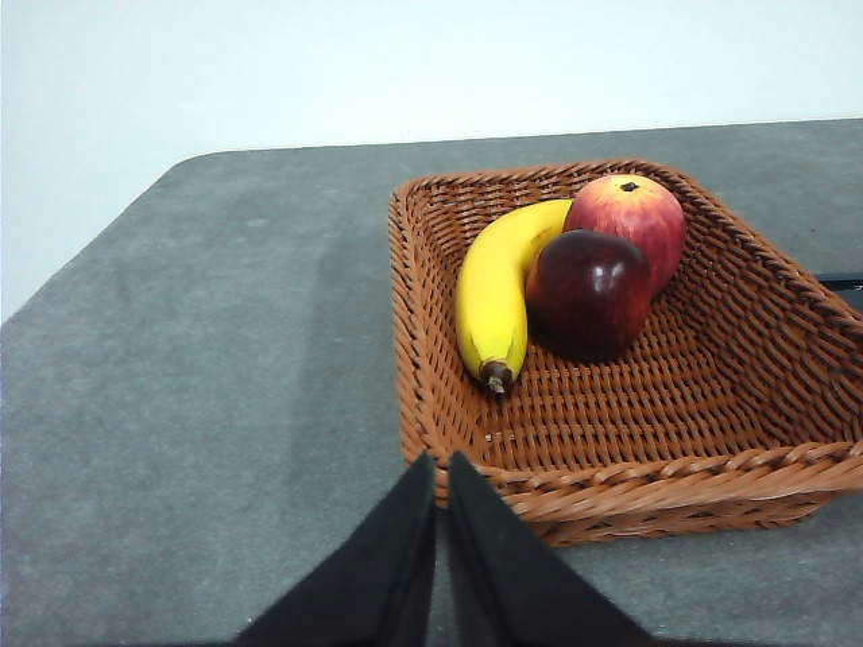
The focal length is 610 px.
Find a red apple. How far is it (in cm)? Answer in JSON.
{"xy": [630, 208], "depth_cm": 33.5}
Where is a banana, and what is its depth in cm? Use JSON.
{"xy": [490, 283], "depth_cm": 31.6}
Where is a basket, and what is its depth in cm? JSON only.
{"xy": [723, 423], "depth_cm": 28.3}
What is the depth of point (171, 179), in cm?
64.3
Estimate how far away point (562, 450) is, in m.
0.272
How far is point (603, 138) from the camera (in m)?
0.698
